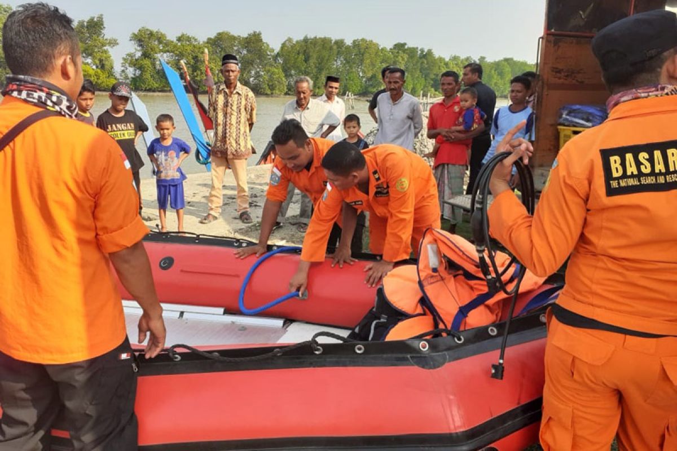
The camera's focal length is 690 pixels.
Which of the point at (662, 80) and the blue inflation hose @ (249, 277) is at the greater distance from the camera?
blue inflation hose @ (249, 277)
Which lies at the greater depth: the point at (524, 323) or the point at (3, 165)?
point at (524, 323)
How far from the point at (662, 80) is the blue inflation hose @ (249, 277) in metres?
2.52
How far does the camera sit from the point at (630, 40) in metres?
2.61
